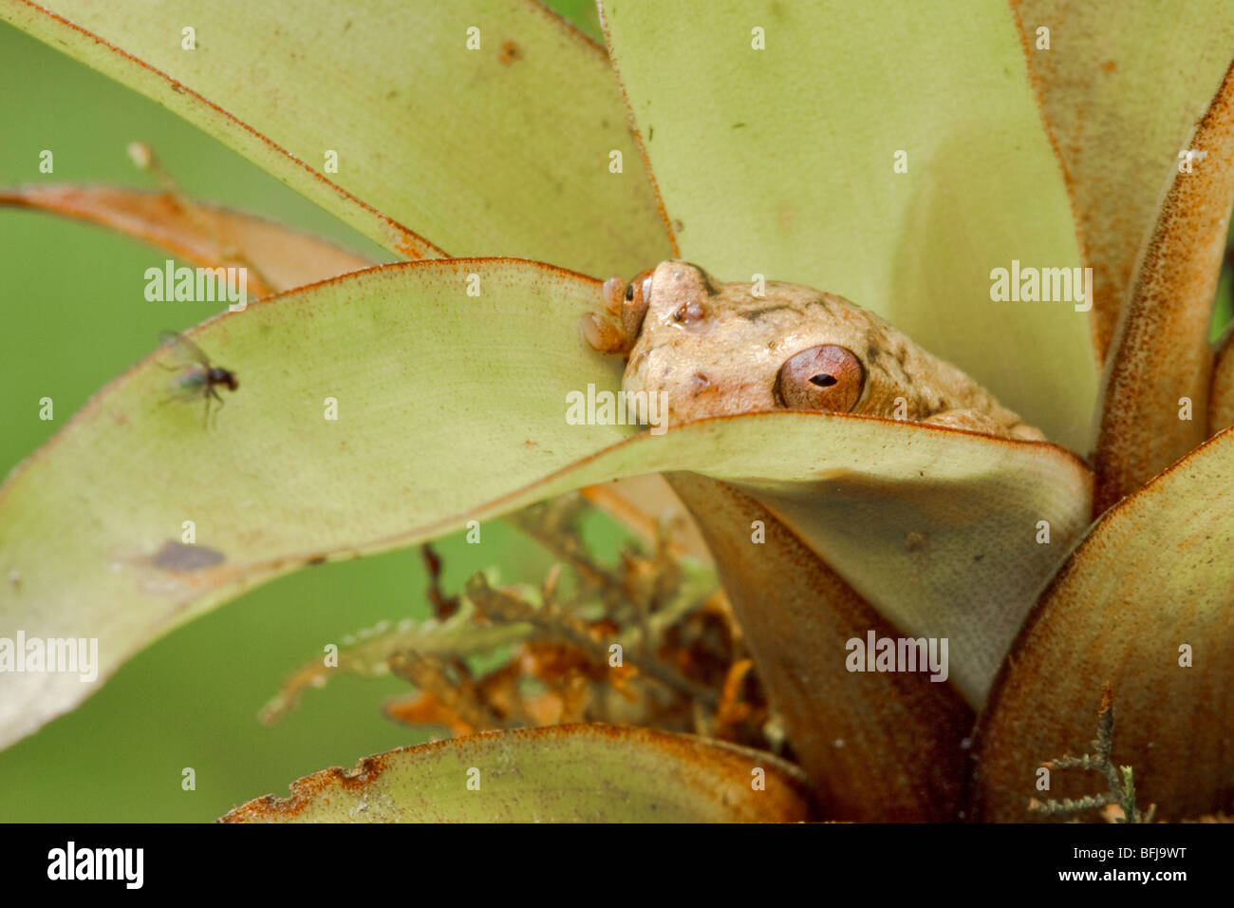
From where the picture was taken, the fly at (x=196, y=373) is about 9.2 cm away.
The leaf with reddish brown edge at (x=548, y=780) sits 10.8 cm from the camera.
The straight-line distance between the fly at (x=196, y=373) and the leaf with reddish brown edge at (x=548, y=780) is 3.7 cm.
